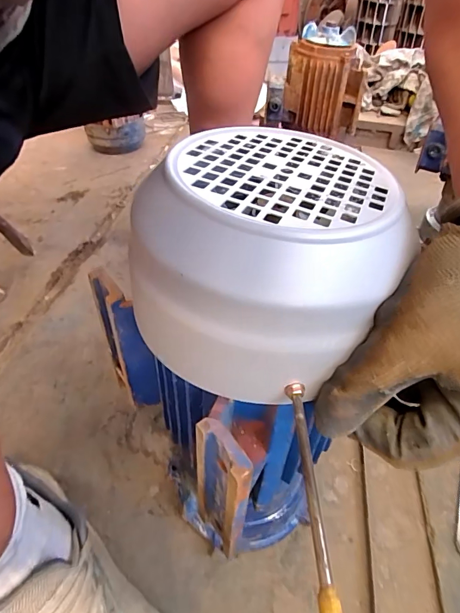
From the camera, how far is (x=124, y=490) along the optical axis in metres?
0.499

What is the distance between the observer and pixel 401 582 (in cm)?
42.4

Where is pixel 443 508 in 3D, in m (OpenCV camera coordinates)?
(0.257, 0.239, 0.470)

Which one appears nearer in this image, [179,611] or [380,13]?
[179,611]

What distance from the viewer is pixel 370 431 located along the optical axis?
0.202 m

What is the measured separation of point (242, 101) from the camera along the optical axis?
0.552 m

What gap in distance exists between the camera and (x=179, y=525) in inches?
18.78

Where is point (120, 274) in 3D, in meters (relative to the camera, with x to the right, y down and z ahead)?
(-0.205, -0.066, 0.775)

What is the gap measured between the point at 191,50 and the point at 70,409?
534mm

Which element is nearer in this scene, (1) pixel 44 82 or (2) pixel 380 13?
(1) pixel 44 82

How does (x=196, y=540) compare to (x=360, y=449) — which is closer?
(x=196, y=540)

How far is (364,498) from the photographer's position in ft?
1.625

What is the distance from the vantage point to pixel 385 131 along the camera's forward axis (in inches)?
49.17

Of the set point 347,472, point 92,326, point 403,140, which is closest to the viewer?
point 347,472

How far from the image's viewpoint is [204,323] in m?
0.186

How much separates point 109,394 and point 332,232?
0.494 metres

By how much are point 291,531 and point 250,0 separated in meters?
0.652

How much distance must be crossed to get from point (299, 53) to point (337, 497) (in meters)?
0.870

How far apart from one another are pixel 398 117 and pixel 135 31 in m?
1.127

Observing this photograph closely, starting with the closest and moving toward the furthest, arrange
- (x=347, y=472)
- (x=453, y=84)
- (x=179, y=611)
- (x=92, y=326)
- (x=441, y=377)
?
(x=441, y=377)
(x=453, y=84)
(x=179, y=611)
(x=347, y=472)
(x=92, y=326)

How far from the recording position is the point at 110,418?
0.567 metres

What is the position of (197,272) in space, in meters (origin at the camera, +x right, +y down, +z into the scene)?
(-0.014, -0.016, 0.178)

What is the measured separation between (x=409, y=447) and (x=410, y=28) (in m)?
2.482
